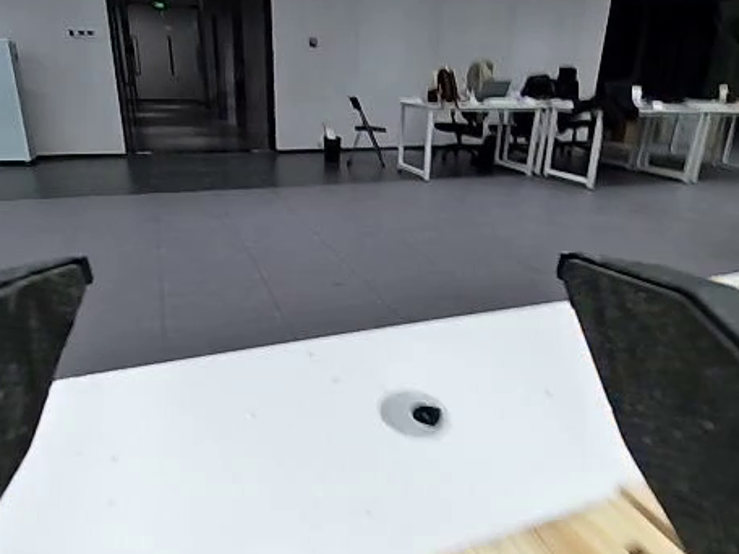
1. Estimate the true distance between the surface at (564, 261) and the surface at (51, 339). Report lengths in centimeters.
~10 cm
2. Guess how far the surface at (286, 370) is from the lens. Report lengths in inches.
19 in.
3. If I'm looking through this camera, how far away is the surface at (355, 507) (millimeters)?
About 349 mm.
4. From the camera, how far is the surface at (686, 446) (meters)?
The surface at (686, 446) sits about 0.07 m away.
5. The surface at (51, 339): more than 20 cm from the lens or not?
no
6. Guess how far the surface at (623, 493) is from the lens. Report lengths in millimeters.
I'd estimate 323 mm.
